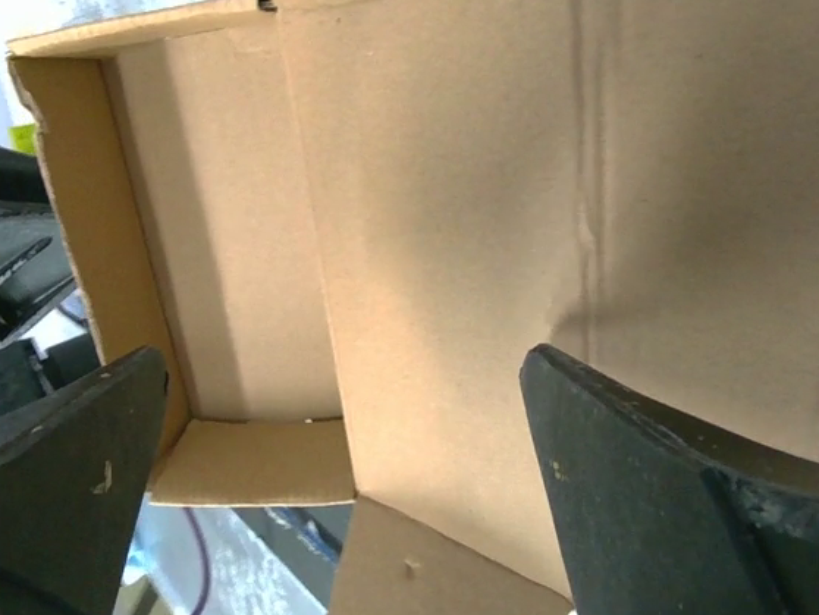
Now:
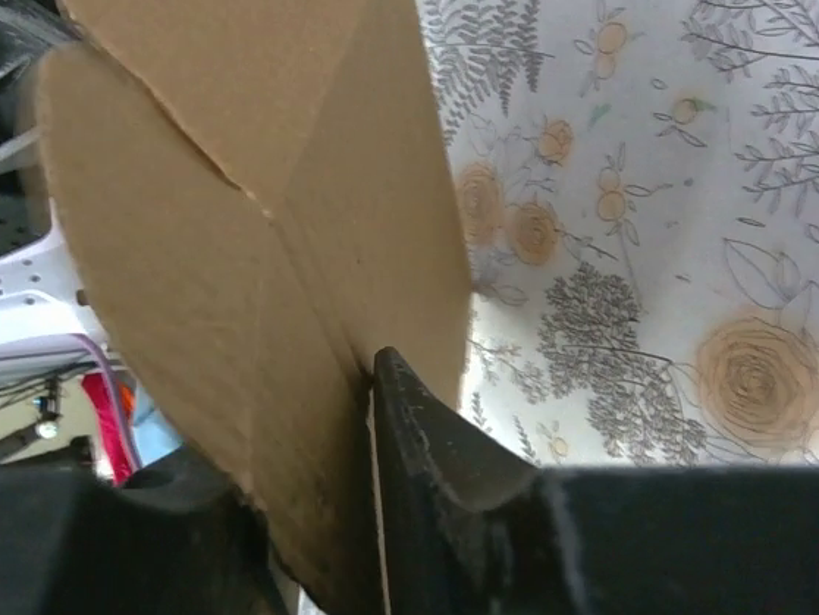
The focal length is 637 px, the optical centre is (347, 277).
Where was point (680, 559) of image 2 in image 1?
on the gripper
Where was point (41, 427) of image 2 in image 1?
out of view
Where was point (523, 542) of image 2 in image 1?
on the gripper
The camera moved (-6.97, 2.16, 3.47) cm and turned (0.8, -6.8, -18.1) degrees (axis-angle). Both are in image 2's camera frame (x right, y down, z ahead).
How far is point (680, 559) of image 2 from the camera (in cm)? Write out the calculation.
In image 1: it moves with the camera, so can't triangulate
Depth by eye ≈ 3.0 cm
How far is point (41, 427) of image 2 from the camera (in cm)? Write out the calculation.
In image 1: out of view, so can't triangulate
Depth by eye ≈ 141.1 cm
